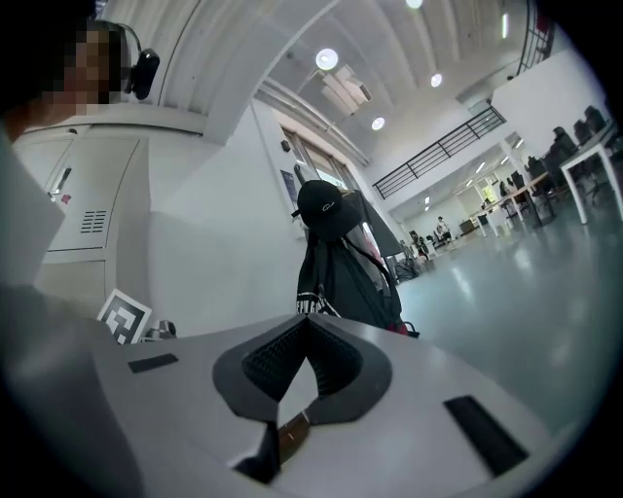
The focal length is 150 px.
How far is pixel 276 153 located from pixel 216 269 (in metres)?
1.633

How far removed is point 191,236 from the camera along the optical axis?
715 millimetres

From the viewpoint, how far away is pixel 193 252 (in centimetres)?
69.0

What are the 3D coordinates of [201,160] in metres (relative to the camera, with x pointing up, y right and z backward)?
(0.665, -0.849, -0.946)

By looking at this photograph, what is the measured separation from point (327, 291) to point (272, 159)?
1.690m

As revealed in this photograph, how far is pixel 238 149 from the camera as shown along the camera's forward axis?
4.220 feet

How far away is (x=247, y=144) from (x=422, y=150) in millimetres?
6178

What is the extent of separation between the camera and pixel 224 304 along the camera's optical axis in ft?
2.267

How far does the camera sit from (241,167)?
3.975 feet

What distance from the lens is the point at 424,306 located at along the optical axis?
1.808 metres

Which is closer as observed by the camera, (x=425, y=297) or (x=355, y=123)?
(x=425, y=297)

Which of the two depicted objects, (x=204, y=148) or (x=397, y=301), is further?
(x=204, y=148)

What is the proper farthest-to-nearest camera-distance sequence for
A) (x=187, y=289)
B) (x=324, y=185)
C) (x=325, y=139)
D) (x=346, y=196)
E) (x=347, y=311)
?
(x=325, y=139), (x=346, y=196), (x=187, y=289), (x=324, y=185), (x=347, y=311)

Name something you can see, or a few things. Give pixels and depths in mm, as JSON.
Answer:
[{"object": "cap", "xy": [331, 208], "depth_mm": 482}]

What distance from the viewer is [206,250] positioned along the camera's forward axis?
751 millimetres

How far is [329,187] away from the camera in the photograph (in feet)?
1.597

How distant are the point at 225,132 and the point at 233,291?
1369 millimetres

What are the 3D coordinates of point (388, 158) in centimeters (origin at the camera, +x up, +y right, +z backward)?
(349.2, 333.2, -508.3)
